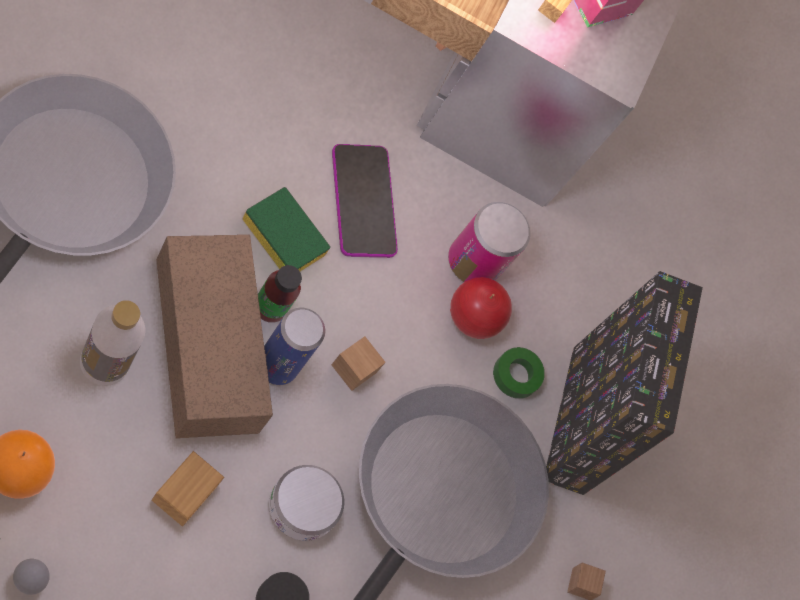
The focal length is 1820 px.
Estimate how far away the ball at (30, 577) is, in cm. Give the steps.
Real span ≈ 3.9 cm
Opposite edges: (13, 577), (49, 577)
Apparent span = 49 - 13 = 36 px
Depth = focal length × real span / apparent span = 1820 × 3.9 / 36 = 197.2 cm
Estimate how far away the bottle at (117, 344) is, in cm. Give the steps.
Real span ≈ 5.7 cm
Opposite edges: (90, 331), (136, 353)
Apparent span = √((136 - 90)² + (353 - 331)²) = 51 px
Depth = focal length × real span / apparent span = 1820 × 5.7 / 51 = 203.4 cm
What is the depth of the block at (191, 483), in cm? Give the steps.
Real span ≈ 7.3 cm
Opposite edges: (167, 512), (208, 464)
Apparent span = √((208 - 167)² + (512 - 464)²) = 63 px
Depth = focal length × real span / apparent span = 1820 × 7.3 / 63 = 210.9 cm
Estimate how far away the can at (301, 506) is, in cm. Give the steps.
Real span ≈ 8.8 cm
Opposite edges: (279, 529), (332, 476)
Apparent span = √((332 - 279)² + (529 - 476)²) = 75 px
Depth = focal length × real span / apparent span = 1820 × 8.8 / 75 = 213.5 cm
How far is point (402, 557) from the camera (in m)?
2.121
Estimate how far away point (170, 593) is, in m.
2.070
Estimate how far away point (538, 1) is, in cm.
216.0
